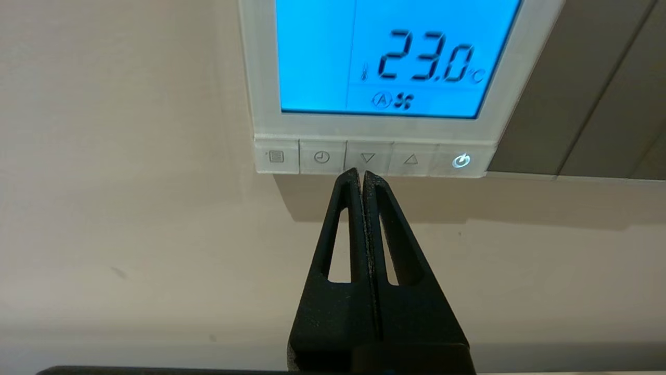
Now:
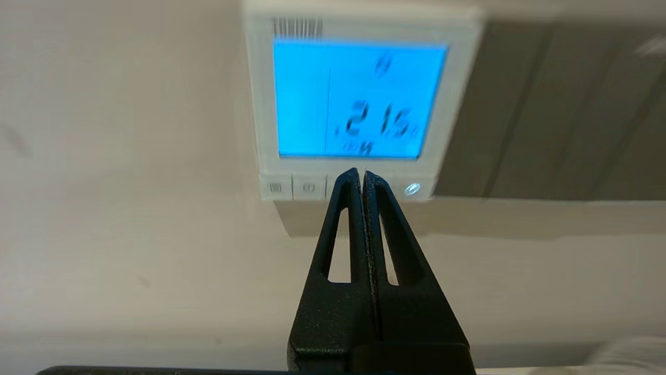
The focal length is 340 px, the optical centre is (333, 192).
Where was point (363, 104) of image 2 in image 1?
[405, 34]
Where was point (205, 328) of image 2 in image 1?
[197, 322]
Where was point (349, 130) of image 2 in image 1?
[382, 75]
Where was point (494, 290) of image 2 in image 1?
[535, 284]
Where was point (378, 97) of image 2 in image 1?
[428, 24]
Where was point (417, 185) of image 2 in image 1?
[467, 157]
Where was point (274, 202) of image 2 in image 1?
[275, 176]
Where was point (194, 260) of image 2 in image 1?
[178, 247]
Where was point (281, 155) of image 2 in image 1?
[284, 112]
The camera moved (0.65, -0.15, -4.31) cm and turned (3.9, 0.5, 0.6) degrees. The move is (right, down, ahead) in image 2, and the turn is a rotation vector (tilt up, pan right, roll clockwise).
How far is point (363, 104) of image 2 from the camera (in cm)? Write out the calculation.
Same point in image 1: (405, 34)
Lens distortion: small
With the camera's turn undone = (405, 34) rotated by (-3.9, -0.5, -0.6) degrees = (398, 61)
Disparity in y = 61 - 104 = -43 px
Pixels from centre = 61 - 192 = -131 px
Depth = (focal length * move down - pixels from centre * move ahead) / disparity = (340 * (-0.15) - (-131) * (-4.31)) / (-43) = (-51 - 564.61) / (-43) = -615.61 / (-43) = 14.3 cm
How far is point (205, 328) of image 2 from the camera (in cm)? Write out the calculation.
Same point in image 1: (197, 322)
Lens distortion: small
With the camera's turn undone = (197, 322) rotated by (-3.9, -0.5, -0.6) degrees = (191, 351)
Disparity in y = 351 - 328 = 23 px
Pixels from centre = 351 - 192 = 159 px
Depth = (focal length * move down - pixels from centre * move ahead) / disparity = (340 * (-0.15) - 159 * (-4.31)) / 23 = (-51 - (-685.29)) / 23 = 634.29 / 23 = 27.6 cm
